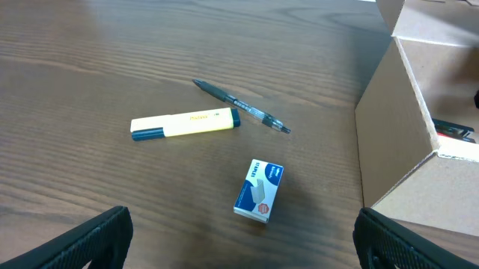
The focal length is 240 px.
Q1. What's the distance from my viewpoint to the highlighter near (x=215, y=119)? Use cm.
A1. 27cm

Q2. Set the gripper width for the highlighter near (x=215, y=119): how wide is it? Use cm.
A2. 2cm

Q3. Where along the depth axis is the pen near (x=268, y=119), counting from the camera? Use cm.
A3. 28cm

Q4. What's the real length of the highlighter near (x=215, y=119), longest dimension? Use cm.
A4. 12cm

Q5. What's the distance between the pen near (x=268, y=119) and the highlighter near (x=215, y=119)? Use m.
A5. 0.06m

